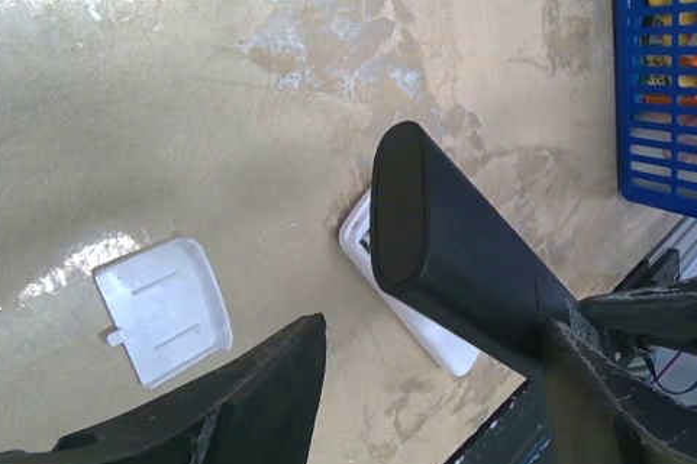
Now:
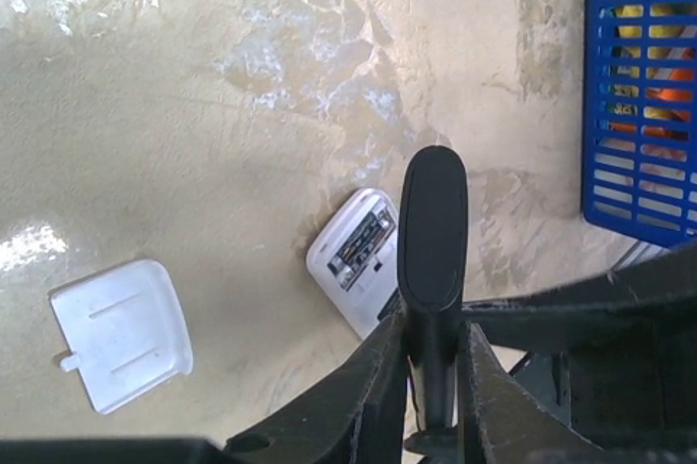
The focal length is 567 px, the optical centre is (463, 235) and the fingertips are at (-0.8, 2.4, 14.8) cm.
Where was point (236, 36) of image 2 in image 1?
[259, 17]
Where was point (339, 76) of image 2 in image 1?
[363, 54]
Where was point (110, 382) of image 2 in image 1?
[155, 357]
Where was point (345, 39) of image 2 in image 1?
[367, 18]
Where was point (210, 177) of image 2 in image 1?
[240, 157]
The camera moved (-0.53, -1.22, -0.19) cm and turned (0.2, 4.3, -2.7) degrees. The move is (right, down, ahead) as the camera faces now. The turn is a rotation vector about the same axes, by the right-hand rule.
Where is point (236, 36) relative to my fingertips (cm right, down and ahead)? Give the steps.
Same point in image 1: (259, 17)
Lens distortion: small
Without the rotation = (259, 17) rotated by (-0.2, -4.3, 2.7) degrees = (221, 2)
Shift in y = 2 - 36 = -34 px
Pixels from centre = 2 - 235 = -233 px
Depth = (focal length × move down - pixels from centre × move ahead) / shift = (567 × (-1.22) - (-233) × (-0.19)) / (-34) = (-691.74 - 44.27) / (-34) = -736.01 / (-34) = 21.6 cm
Right of the camera = (x - centre x) × depth / focal length = (236 - 463) × 21.6 / 567 = -8.6 cm
Down from the camera = (y - centre y) × depth / focal length = (36 - 235) × 21.6 / 567 = -7.6 cm
Offset = (right, down, depth) - fingertips = (-8.6, -7.6, 21.6) - (-0.8, 2.4, 14.8) = (-7.8, -10.0, 6.8) cm
Between the fingers? no
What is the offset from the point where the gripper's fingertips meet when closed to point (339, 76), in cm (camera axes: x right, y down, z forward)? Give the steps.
Same point in image 1: (363, 54)
Lens distortion: small
Without the rotation = (363, 54) rotated by (-0.2, -4.3, 2.7) degrees = (327, 48)
Shift in y = 48 - 76 = -28 px
Pixels from centre = 48 - 235 = -187 px
Depth = (focal length × move down - pixels from centre × move ahead) / shift = (567 × (-1.22) - (-187) × (-0.19)) / (-28) = (-691.74 - 35.53) / (-28) = -727.27 / (-28) = 26.0 cm
Right of the camera = (x - centre x) × depth / focal length = (339 - 463) × 26.0 / 567 = -5.7 cm
Down from the camera = (y - centre y) × depth / focal length = (76 - 235) × 26.0 / 567 = -7.3 cm
Offset = (right, down, depth) - fingertips = (-5.7, -7.3, 26.0) - (-0.8, 2.4, 14.8) = (-4.9, -9.7, 11.2) cm
Between the fingers? no
